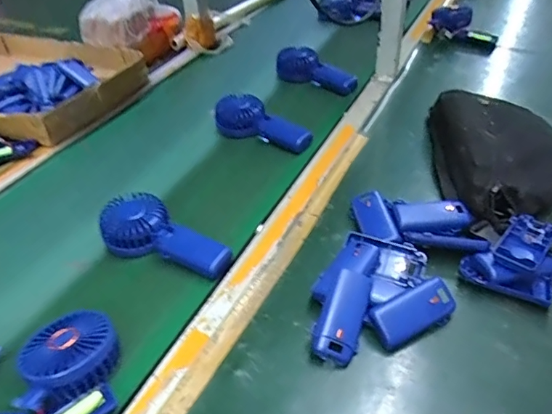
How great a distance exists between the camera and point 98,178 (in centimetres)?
76.0

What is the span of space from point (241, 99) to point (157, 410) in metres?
0.54

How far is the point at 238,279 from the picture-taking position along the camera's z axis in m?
0.54

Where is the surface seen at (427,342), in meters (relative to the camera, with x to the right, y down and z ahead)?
(0.156, 0.140, 0.471)

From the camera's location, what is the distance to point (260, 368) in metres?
0.46

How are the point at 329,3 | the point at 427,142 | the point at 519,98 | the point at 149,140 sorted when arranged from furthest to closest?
the point at 329,3 → the point at 519,98 → the point at 149,140 → the point at 427,142

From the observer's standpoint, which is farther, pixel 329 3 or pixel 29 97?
pixel 329 3

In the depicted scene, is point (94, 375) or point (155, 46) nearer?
point (94, 375)

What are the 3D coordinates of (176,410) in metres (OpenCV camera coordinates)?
(-0.091, 0.186, 0.418)

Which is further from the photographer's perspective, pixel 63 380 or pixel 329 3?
pixel 329 3

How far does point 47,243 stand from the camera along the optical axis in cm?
64.3

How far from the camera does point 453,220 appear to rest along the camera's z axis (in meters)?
0.58

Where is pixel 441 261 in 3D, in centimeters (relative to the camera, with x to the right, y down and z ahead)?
(20.0, 6.6, 55.3)

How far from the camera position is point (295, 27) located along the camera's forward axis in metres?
1.37

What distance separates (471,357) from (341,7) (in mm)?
1100

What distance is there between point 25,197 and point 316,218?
1.468ft

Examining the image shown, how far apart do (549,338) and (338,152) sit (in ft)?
1.27

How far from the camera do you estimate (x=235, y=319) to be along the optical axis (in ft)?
1.62

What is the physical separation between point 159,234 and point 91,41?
682 millimetres

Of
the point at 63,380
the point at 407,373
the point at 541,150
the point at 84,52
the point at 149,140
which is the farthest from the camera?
the point at 84,52

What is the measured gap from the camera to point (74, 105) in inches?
32.23

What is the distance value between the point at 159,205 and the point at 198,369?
0.24 meters

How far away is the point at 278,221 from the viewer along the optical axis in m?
0.61
